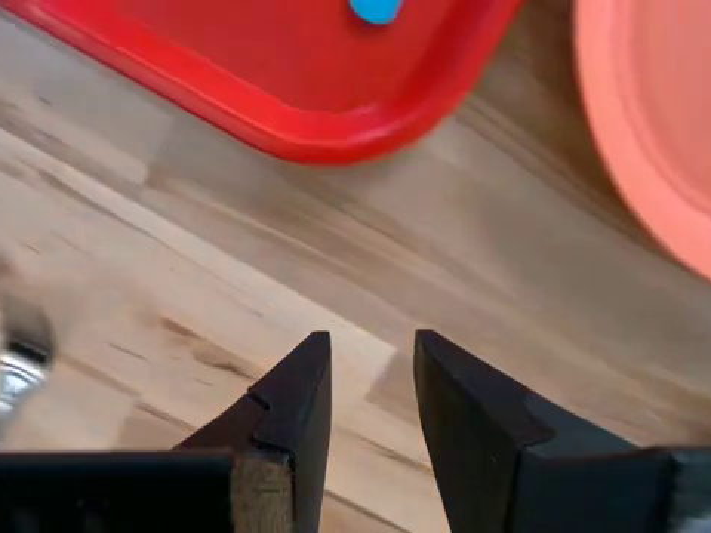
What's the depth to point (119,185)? 222 mm
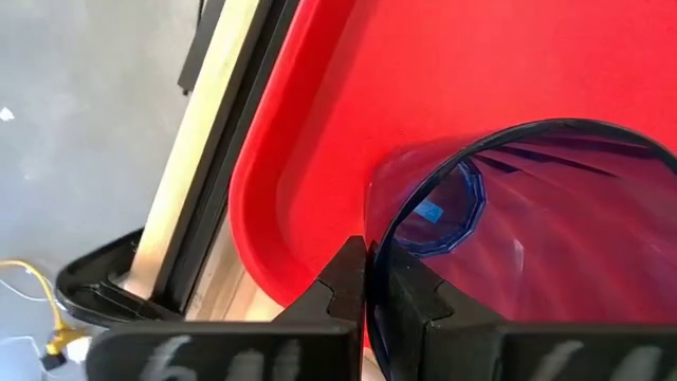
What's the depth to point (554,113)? 182 mm
